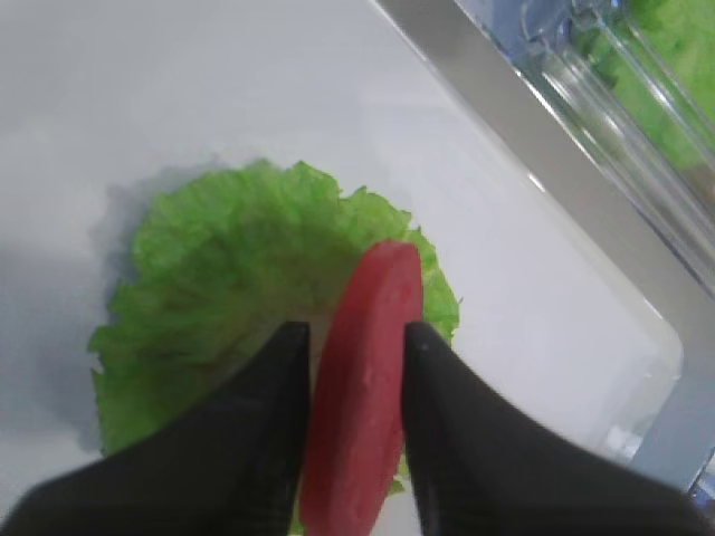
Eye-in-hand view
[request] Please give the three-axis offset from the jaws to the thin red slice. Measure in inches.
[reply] left 0.0 inches, down 0.6 inches, back 0.4 inches
